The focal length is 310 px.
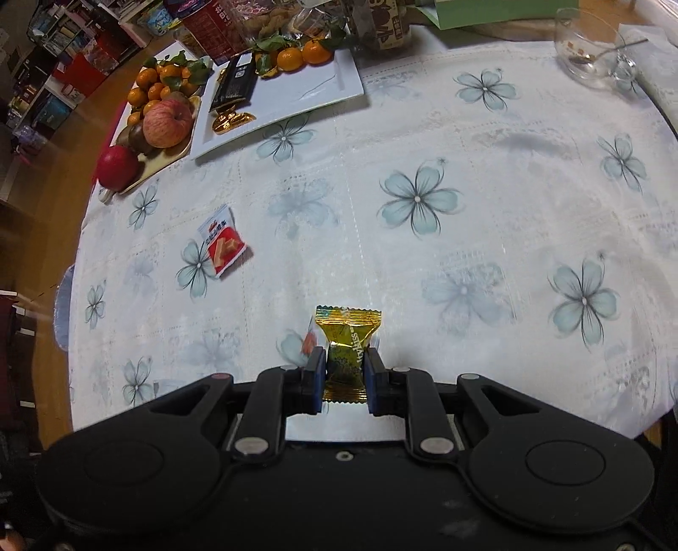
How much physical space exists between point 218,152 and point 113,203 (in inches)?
10.01

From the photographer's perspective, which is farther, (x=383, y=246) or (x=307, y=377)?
(x=383, y=246)

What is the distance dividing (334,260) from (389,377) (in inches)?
7.82

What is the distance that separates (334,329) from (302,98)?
1.121ft

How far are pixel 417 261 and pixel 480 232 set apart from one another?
0.206 feet

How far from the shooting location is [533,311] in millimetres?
230

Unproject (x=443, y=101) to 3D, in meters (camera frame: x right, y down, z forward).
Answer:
(0.112, -0.203, 0.309)

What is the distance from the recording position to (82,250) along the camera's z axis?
448 millimetres

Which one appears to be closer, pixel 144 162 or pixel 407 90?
pixel 407 90

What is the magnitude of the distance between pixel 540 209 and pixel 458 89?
17.7 cm

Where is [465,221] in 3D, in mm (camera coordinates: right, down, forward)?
(107, -51, 268)

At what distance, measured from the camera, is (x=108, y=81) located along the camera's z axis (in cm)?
163.1

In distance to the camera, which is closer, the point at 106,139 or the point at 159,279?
the point at 159,279

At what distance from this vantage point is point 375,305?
0.271 metres

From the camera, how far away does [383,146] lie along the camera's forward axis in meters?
0.313

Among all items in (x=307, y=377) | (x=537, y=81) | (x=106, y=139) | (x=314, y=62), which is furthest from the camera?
(x=106, y=139)

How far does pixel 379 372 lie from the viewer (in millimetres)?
104

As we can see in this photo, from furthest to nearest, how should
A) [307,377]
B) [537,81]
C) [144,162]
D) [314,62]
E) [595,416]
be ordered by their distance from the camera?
[144,162], [314,62], [537,81], [595,416], [307,377]

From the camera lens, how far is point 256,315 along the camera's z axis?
301mm

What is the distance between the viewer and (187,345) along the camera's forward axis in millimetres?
316

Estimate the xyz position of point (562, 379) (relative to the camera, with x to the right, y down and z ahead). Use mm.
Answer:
(179, 85, 207)

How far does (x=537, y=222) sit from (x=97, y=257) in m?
0.628

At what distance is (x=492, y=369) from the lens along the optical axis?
229mm
